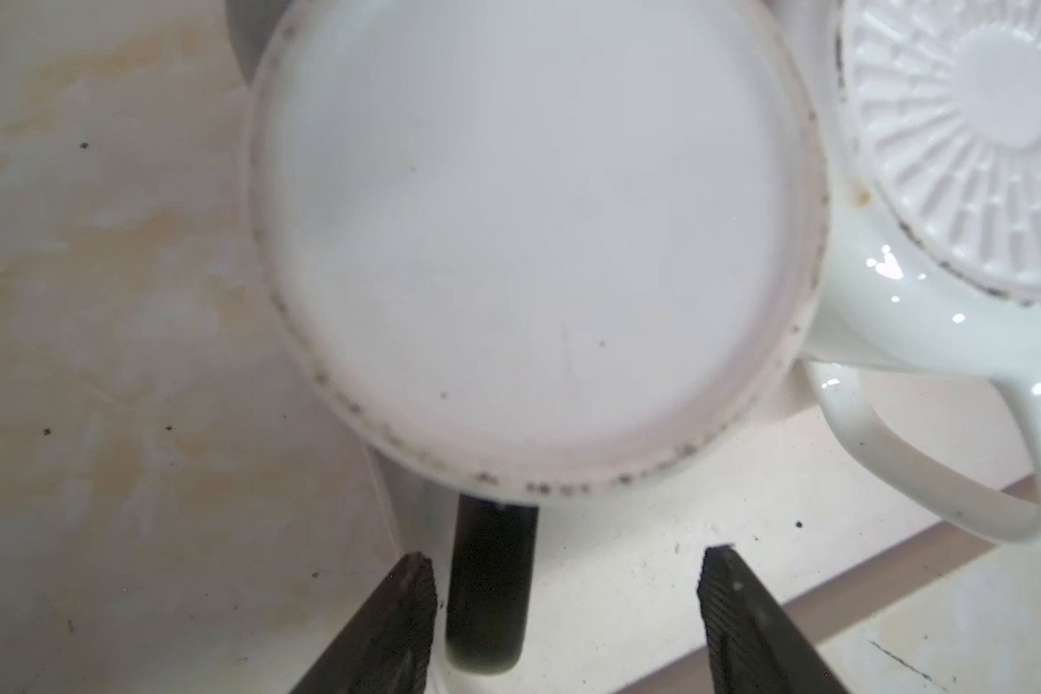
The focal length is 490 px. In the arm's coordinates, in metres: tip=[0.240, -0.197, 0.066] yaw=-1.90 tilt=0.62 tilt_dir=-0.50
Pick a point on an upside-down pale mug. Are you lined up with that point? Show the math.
Upside-down pale mug: pixel (539, 195)
Going straight down, the gripper lands at: (537, 510)
Offset right in the image ~ -0.008 m
Offset up in the image ~ 0.057 m
Image right, in the arm's axes = (cos(yaw), sin(yaw)) = (cos(-1.90), sin(-1.90)) = (-0.323, -0.946)
Image up, in the arm's axes = (-sin(yaw), cos(yaw)) = (0.946, -0.323)
Move = offset right * image right + offset up * image up = -0.008 * (-0.323, -0.946) + 0.057 * (0.946, -0.323) = (0.057, -0.011) m
Goal = tip + move = (0.240, -0.197) + (0.057, -0.011) = (0.297, -0.208) m
Distance to move = sqrt(0.057**2 + (-0.011)**2) = 0.058 m
Lined up (within 0.02 m)? 0.058 >= 0.02, so no
